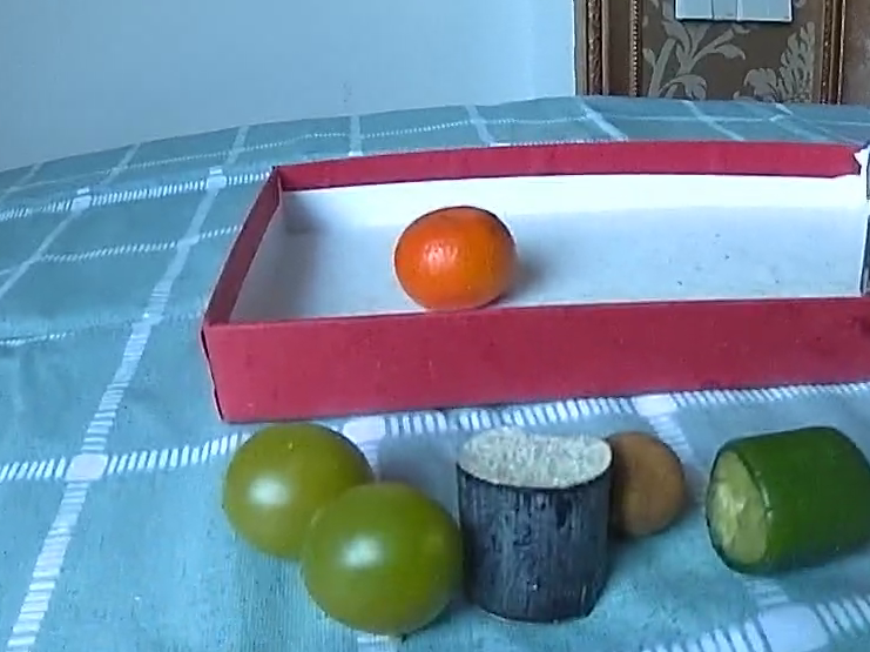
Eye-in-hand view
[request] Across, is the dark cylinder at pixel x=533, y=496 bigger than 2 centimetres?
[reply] Yes
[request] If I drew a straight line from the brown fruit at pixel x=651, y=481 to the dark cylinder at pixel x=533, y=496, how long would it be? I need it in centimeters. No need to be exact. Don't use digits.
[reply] Four centimetres
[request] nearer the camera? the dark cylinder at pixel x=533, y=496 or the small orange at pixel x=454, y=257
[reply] The dark cylinder
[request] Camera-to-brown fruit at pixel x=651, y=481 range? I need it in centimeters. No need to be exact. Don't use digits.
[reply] Twenty-one centimetres
